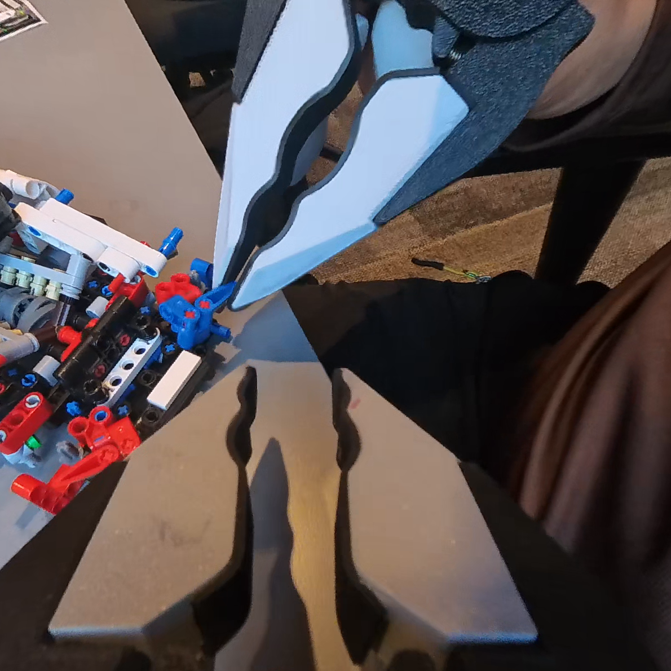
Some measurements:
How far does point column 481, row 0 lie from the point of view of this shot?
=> 14 cm
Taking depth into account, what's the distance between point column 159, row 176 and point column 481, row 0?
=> 20 cm
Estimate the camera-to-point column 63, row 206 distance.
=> 19 cm
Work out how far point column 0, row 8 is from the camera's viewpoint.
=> 39 cm
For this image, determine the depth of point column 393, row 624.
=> 6 cm
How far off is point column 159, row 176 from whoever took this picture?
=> 28 cm
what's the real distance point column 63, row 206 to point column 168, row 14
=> 91 cm
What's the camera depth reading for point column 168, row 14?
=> 92 cm
